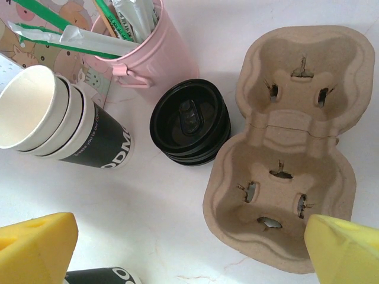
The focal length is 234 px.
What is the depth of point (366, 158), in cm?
22.5
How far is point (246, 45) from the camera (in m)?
0.32
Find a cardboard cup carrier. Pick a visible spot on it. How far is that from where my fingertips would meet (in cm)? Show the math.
Where the fingertips would meet: pixel (191, 224), depth ~ 9.4 cm
Cardboard cup carrier: pixel (290, 148), depth ~ 19.1 cm
Ahead = object depth - fingertip depth = 19.1 - 9.4 = 9.7 cm
Right of the fingertips ~ 8.3 cm
Down from the fingertips ~ -2.8 cm
Straight-line distance = sqrt(ahead**2 + right**2 + down**2) = sqrt(9.7**2 + 8.3**2 + (-2.8)**2) = 13.1 cm
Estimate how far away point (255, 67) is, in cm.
22.8
